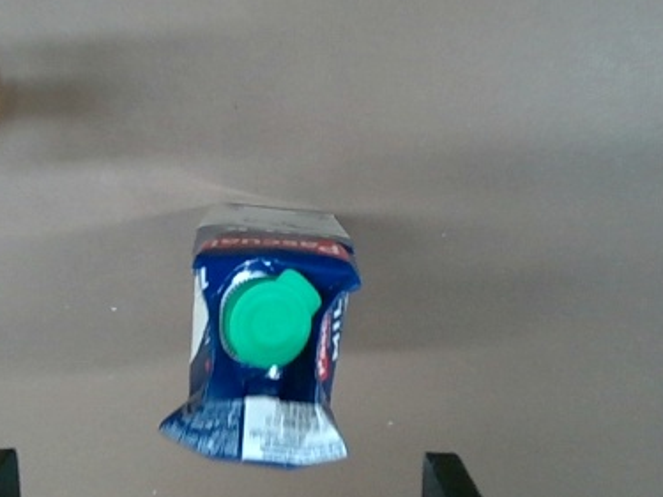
1. How far away does point (414, 137) sit from the point where this was shot, in metres? Just the number.
0.431
2. How far back from the lens is point (274, 32), in metres? Just the number.
0.412
3. Point (658, 439) vs point (317, 347): is the first one nearer the camera? Answer yes or no.
No
4. I'd like the distance from the camera to point (375, 87). (Unit: metres) Just the number.
0.423
5. For this image, determine the depth of point (536, 241). (Unit: metres) Just the number.
0.449
6. Say the depth of point (391, 485). (Unit: metres) Just the number.
0.469
